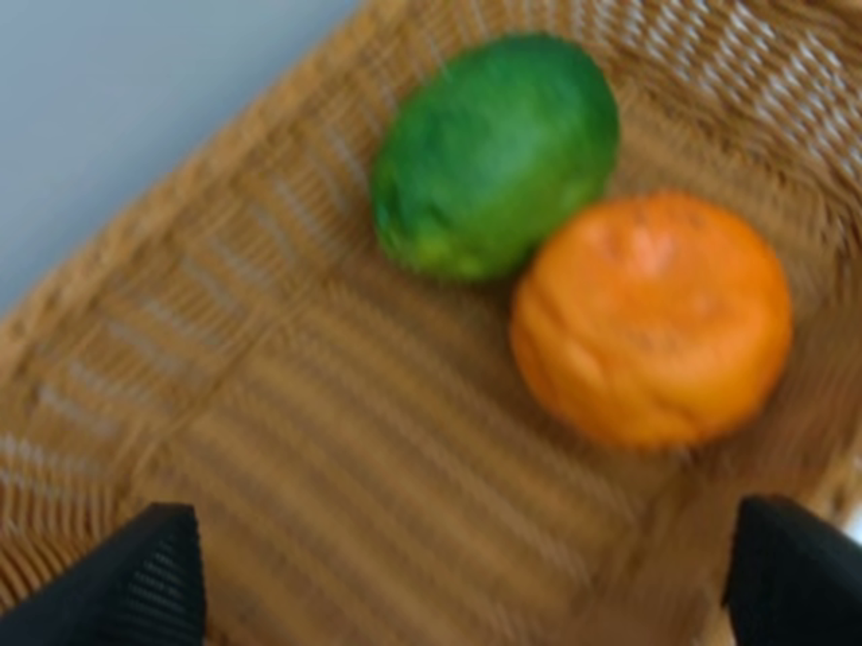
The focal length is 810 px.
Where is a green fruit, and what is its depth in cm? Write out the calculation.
Position in the image: (493, 155)
Edges: (385, 249), (597, 64)
Size in pixels = √((597 − 385)² + (249 − 64)²) = 281 px
Actual size ≈ 7.9 cm
Depth = focal length × actual size / size in pixels = 810 × 7.9 / 281 = 22.8 cm
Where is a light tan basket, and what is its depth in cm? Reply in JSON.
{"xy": [336, 444], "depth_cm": 24.8}
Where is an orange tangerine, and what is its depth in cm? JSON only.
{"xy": [652, 318], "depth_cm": 20.2}
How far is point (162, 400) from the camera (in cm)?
24.6
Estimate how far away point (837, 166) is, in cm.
26.5
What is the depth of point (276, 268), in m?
0.26
